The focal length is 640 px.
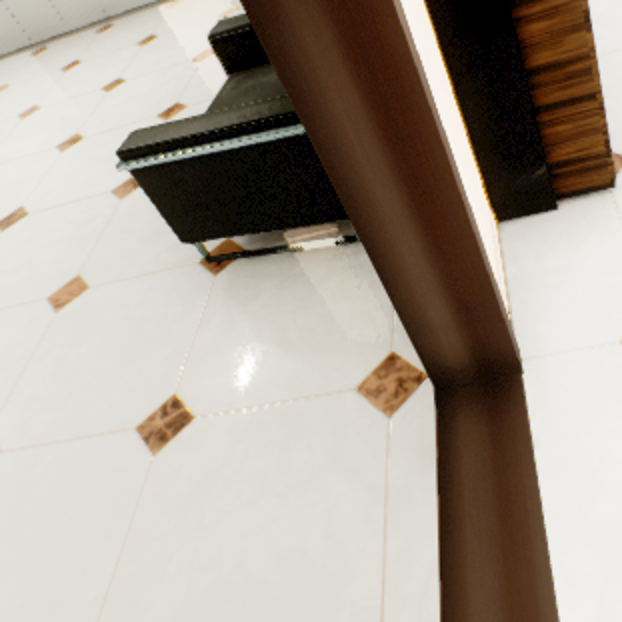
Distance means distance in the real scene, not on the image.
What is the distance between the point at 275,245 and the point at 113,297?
0.72 metres

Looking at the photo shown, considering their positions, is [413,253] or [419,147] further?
[413,253]

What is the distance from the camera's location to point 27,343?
9.23 feet

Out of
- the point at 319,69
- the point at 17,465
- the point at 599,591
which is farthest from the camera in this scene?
the point at 17,465

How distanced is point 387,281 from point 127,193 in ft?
7.38

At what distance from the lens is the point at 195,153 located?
2090mm

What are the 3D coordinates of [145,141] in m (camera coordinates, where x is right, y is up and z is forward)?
(-0.55, 0.59, 2.18)

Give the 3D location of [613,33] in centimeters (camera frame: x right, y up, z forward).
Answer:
(136, 125, 257)

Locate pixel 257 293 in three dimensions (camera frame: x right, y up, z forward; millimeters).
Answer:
(-185, 85, 2410)

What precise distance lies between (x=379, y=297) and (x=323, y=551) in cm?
79

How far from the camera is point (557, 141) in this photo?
1.86 metres

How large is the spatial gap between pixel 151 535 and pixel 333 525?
0.53 metres

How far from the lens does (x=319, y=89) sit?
115 centimetres

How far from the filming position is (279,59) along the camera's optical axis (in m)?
1.11

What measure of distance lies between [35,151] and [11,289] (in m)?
1.55

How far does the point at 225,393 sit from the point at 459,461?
820 mm

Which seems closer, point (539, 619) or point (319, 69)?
point (319, 69)

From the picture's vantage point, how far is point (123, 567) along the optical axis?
6.23 ft

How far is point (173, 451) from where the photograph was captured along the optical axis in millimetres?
2086

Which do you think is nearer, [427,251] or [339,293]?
[427,251]

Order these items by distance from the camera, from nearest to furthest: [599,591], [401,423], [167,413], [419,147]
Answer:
[419,147]
[599,591]
[401,423]
[167,413]

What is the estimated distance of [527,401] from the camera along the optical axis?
1662 millimetres

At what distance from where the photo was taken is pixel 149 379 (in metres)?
2.35
